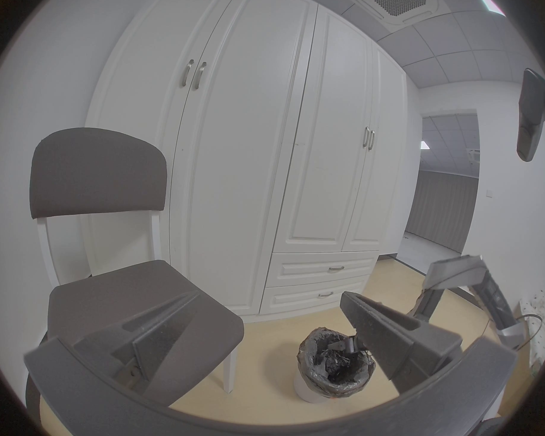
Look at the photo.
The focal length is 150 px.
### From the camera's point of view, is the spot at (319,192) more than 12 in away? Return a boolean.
true

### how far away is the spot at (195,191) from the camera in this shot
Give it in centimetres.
48 cm

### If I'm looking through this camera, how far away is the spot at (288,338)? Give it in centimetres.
67 cm

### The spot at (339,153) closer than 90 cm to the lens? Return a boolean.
true

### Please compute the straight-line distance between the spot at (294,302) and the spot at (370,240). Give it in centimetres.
58 cm

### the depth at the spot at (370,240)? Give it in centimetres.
85 cm

